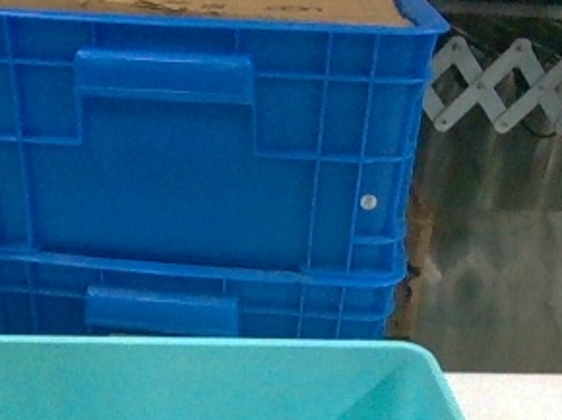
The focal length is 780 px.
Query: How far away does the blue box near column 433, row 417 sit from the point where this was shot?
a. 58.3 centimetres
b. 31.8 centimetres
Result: b
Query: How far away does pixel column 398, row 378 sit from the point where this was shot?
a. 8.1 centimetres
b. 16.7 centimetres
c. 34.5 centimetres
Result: c
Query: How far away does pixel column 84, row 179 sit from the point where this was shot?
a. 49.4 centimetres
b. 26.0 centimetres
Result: a
